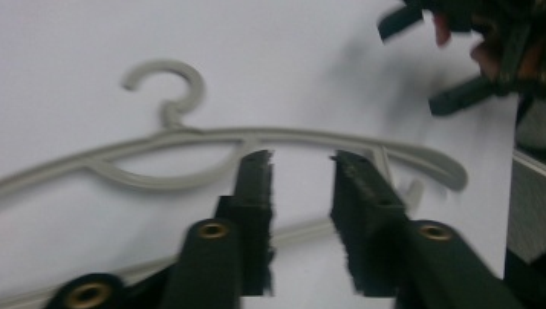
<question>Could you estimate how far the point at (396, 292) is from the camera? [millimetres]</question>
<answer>The depth is 72 millimetres.</answer>
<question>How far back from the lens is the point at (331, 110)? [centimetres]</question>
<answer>The point at (331, 110) sits about 30.6 centimetres away.</answer>
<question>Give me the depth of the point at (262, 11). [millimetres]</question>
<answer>The point at (262, 11) sits about 377 millimetres away.</answer>
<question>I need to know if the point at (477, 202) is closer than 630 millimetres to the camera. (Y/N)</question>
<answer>Y</answer>
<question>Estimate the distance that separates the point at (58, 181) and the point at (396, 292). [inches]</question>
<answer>About 9.0 inches, straight-line.</answer>
